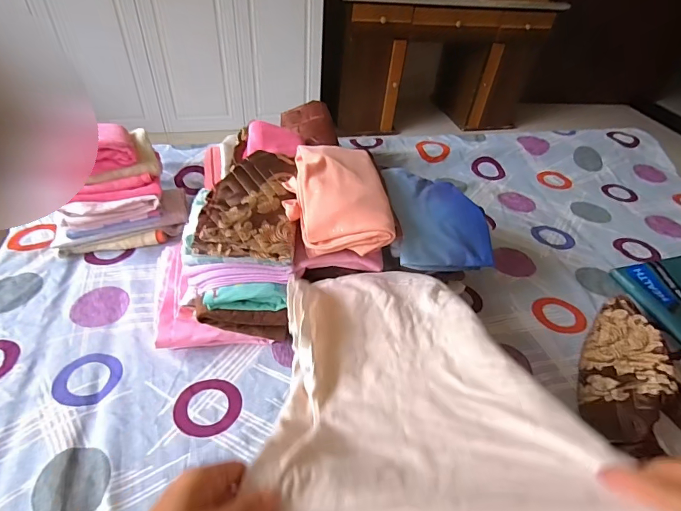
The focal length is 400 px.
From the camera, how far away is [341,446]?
0.36 m

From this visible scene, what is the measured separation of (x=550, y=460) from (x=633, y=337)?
51.8 centimetres

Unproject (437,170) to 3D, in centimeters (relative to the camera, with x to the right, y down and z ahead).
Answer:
(26.3, -23.1, 109.9)

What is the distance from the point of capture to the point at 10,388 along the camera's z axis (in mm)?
594

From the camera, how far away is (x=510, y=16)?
170.1cm

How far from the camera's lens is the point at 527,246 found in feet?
2.93

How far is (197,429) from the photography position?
567 millimetres

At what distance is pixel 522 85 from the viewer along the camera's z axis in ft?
6.60

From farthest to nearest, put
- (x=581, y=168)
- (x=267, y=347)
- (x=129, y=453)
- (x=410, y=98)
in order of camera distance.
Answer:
(x=410, y=98)
(x=581, y=168)
(x=267, y=347)
(x=129, y=453)

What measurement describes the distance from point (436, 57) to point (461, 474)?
235.9 cm

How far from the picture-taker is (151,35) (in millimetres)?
1519

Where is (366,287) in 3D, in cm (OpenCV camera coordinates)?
(4.0, 5.0, 63.6)

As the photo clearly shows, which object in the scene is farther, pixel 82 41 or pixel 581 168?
pixel 82 41

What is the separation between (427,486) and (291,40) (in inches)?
66.74

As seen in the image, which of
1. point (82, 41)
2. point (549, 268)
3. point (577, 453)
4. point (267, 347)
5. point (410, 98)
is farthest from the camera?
point (410, 98)

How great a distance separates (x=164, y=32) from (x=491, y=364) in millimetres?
1665

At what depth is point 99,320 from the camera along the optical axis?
0.69 m

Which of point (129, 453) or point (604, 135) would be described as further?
point (604, 135)

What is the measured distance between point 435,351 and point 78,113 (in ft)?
5.73

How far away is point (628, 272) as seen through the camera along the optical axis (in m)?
0.83

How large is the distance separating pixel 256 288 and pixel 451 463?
15.42 inches

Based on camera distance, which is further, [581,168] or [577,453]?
[581,168]

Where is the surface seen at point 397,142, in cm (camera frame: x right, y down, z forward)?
(15.5, -31.0, 110.6)
